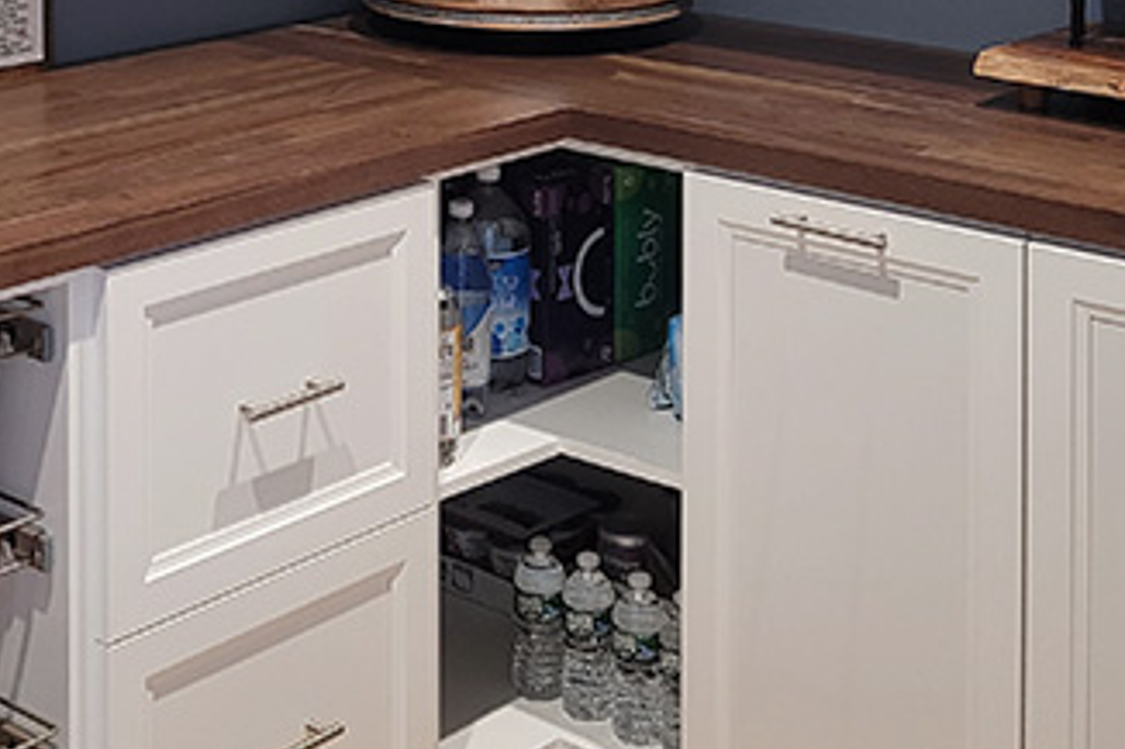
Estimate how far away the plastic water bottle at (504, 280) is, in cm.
286.7
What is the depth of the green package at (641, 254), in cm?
301.0
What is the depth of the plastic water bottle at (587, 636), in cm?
285.2
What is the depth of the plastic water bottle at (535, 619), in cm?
289.1
